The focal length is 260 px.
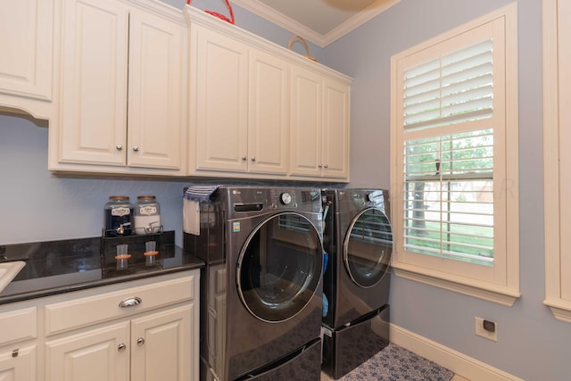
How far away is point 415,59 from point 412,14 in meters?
0.37

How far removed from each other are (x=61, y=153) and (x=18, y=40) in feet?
1.73

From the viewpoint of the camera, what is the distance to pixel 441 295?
1847mm

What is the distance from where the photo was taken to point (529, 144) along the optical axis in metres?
1.48

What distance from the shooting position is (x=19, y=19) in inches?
46.9

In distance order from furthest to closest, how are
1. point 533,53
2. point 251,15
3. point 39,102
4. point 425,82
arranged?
point 251,15 > point 425,82 > point 533,53 > point 39,102

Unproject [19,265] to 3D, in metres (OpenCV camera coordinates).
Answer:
(-1.36, 0.38, 1.33)

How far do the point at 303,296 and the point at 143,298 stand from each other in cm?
86

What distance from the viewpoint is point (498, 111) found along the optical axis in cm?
158

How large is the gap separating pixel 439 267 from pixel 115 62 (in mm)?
2387

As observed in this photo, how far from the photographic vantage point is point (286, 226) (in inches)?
58.3

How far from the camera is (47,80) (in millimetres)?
1241

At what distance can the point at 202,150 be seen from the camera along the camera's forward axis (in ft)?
5.30

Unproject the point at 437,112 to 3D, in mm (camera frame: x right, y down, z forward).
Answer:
(1082, -552, 1845)

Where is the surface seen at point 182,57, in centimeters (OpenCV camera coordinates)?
(-63, -82, 159)

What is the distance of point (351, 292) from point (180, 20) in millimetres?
2050

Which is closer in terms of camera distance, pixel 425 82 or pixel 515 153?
pixel 515 153

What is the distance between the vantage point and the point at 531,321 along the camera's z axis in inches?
58.4

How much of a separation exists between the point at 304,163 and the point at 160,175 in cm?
110

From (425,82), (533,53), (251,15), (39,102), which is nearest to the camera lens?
(39,102)

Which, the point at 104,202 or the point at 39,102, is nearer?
the point at 39,102

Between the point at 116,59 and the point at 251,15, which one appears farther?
the point at 251,15

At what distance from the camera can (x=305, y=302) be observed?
1.56 meters
